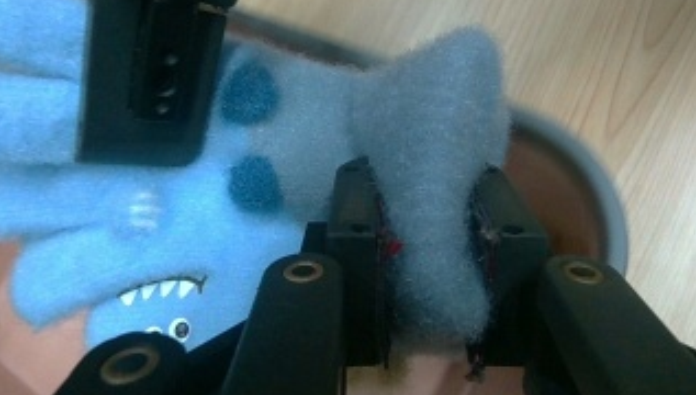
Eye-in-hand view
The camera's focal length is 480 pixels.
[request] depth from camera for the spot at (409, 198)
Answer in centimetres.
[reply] 9.0 centimeters
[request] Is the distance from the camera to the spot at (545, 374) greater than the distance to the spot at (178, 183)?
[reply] no
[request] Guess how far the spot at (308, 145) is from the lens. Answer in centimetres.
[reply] 10.5 centimeters
